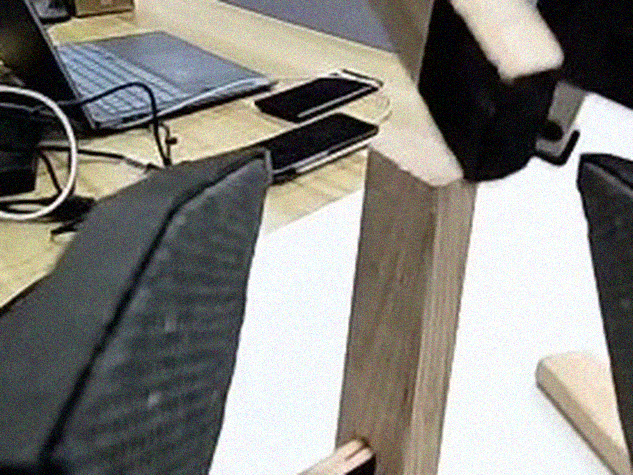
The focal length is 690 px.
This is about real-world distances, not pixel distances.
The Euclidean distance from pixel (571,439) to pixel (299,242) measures twenty-nine centimetres.
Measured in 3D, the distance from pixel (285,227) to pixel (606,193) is fifty-five centimetres.
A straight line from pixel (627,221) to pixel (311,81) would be ninety-five centimetres long.
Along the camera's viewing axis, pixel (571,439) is forty-one centimetres out.
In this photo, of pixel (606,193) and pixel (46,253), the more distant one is pixel (46,253).
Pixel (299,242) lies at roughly sixty-two centimetres from the camera.
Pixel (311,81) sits one hundred centimetres from the camera.
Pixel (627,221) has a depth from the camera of eight centimetres.
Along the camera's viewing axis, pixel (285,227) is sixty-four centimetres out.
